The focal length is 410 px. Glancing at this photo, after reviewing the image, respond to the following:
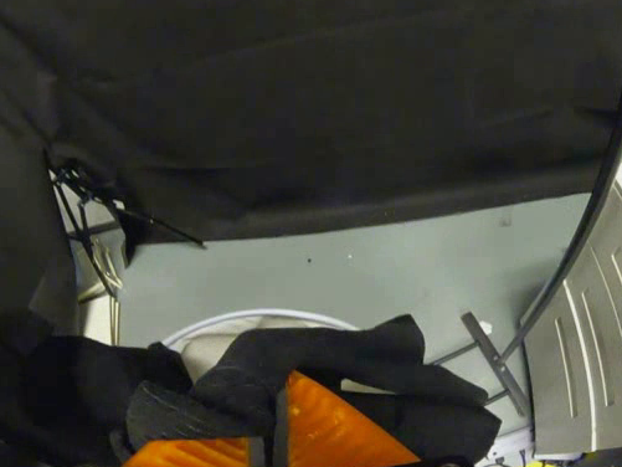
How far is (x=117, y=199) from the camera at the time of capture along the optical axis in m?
1.066

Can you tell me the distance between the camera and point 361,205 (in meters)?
1.170

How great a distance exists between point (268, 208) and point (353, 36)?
0.624 m

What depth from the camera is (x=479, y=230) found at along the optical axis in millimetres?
1112

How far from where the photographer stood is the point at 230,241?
124.9 centimetres

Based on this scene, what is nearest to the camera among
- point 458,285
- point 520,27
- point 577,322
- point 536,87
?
point 577,322

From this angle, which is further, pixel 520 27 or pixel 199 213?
pixel 199 213

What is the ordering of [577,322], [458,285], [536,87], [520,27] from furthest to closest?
[458,285]
[536,87]
[520,27]
[577,322]

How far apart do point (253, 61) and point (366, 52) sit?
9.65 inches

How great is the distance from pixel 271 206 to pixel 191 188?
0.794 ft

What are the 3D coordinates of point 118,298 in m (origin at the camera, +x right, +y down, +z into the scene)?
(-0.626, 0.262, 1.188)

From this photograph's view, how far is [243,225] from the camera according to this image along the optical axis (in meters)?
1.205

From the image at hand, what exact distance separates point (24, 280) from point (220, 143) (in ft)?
2.448

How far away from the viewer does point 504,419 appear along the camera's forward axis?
2.598ft

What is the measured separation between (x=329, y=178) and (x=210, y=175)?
330 mm

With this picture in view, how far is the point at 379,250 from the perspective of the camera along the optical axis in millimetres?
1139

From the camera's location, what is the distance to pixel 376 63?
779mm

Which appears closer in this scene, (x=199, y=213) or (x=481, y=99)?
(x=481, y=99)

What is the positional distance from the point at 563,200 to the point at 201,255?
3.915ft

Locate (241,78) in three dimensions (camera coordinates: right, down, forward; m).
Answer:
(-0.148, -0.386, 0.802)

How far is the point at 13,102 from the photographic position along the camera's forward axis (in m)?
0.755

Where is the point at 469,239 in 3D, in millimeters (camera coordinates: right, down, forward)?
(469, 29, 1104)

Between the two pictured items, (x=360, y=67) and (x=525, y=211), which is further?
(x=525, y=211)
